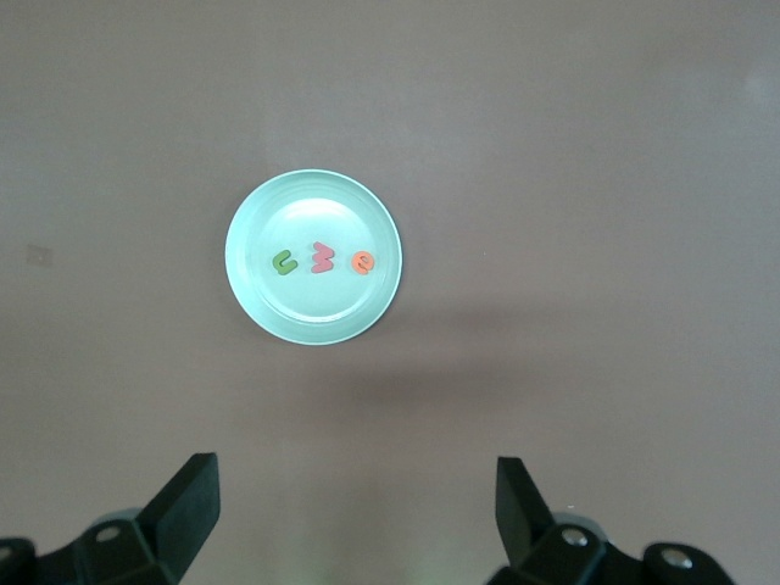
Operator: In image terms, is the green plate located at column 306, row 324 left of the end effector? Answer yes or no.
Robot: yes
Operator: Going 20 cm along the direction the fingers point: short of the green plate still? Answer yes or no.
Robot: yes
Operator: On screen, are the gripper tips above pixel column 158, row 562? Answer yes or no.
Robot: yes
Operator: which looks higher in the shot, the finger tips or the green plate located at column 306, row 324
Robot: the green plate located at column 306, row 324
